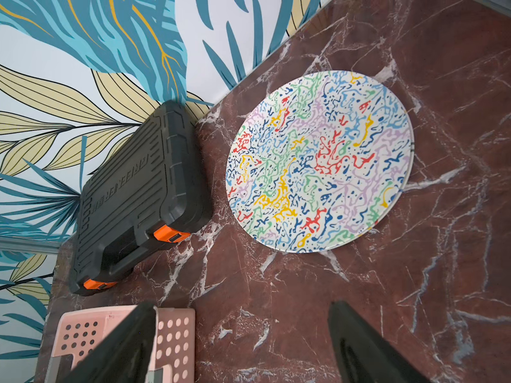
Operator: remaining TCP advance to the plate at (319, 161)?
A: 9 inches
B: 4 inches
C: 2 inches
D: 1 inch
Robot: A
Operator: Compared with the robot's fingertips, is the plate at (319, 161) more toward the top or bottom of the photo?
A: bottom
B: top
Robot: B
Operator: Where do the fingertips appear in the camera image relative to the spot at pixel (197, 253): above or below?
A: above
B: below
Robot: B
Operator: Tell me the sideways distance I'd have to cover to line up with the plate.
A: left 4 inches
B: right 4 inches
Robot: B
